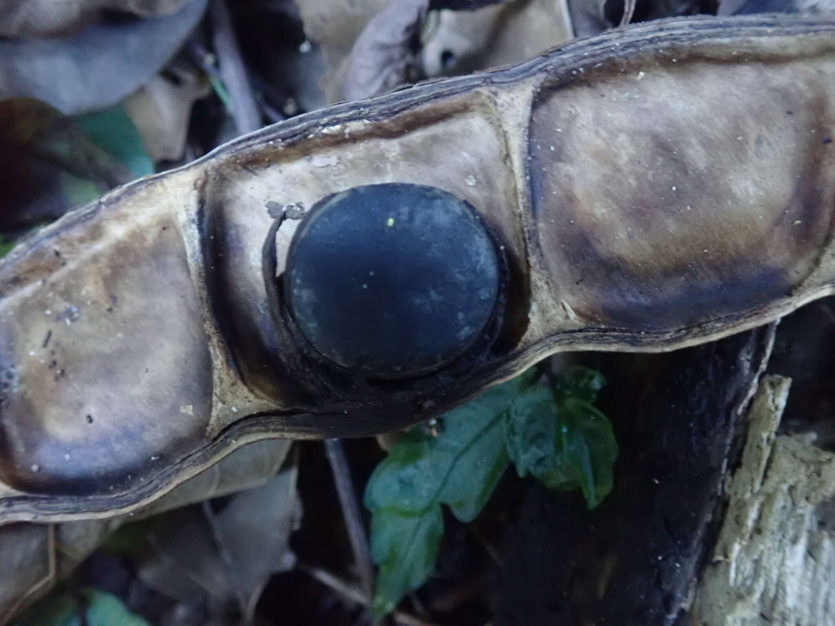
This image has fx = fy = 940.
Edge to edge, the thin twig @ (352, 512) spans 0.3 cm.
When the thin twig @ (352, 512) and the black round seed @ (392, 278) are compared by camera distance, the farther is the thin twig.
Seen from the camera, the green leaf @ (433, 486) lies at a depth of 13.8 cm.
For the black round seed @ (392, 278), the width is 2.4 cm.
